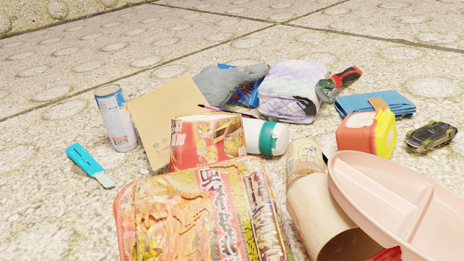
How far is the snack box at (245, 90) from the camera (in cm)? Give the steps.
Opposite edges: (215, 64), (263, 77)
Actual size parallel to the image plane ≈ 12.2 cm
Size in pixels = √((263 − 215)² + (77 − 64)²) = 50 px
Focal length ≈ 330 px
Distance = focal length × actual size ÷ size in pixels = 330 × 12.2 ÷ 50 = 80.5 cm
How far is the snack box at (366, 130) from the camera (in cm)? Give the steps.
Opposite edges: (335, 133), (396, 133)
Actual size parallel to the image plane ≈ 10.3 cm
Size in pixels = 396 − 335 = 61 px
Distance = focal length × actual size ÷ size in pixels = 330 × 10.3 ÷ 61 = 55.7 cm
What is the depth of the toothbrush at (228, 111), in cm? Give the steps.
Opposite edges: (199, 106), (279, 121)
Actual size parallel to the image plane ≈ 16.0 cm
Size in pixels = √((279 − 199)² + (121 − 106)²) = 81 px
Distance = focal length × actual size ÷ size in pixels = 330 × 16.0 ÷ 81 = 65.2 cm
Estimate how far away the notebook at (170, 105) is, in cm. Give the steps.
Opposite edges: (140, 137), (208, 103)
Actual size parallel to the image plane ≈ 15.0 cm
Size in pixels = √((208 − 140)² + (137 − 103)²) = 76 px
Distance = focal length × actual size ÷ size in pixels = 330 × 15.0 ÷ 76 = 65.1 cm
